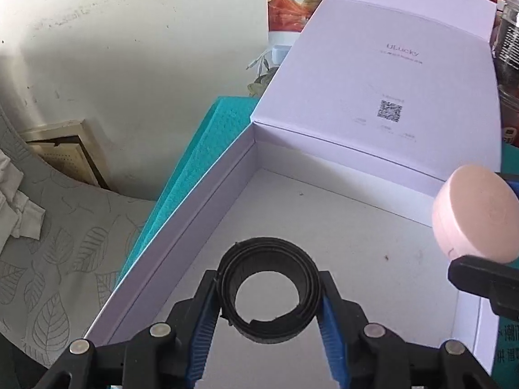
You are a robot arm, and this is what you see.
Input: Give me the width of the coiled black strap roll, please. In centimeters, please. Tell me briefly.
Output: About 4.1 centimeters, judging by the image.
Input: Which is further off, the coiled black strap roll or the white box? Tell me briefly.
Output: The white box is more distant.
